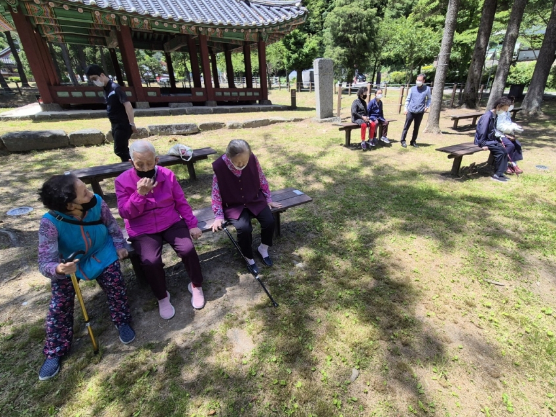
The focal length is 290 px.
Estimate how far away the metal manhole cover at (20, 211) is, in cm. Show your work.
Endpoints: (6, 213), (33, 209)
True size: about 37.5 cm
Size in pixels = sqrt((33 - 6)^2 + (213 - 209)^2) = 27 px
Depth = focal length * true size / size in pixels = 290 * 37.5 / 27 = 402.8 cm
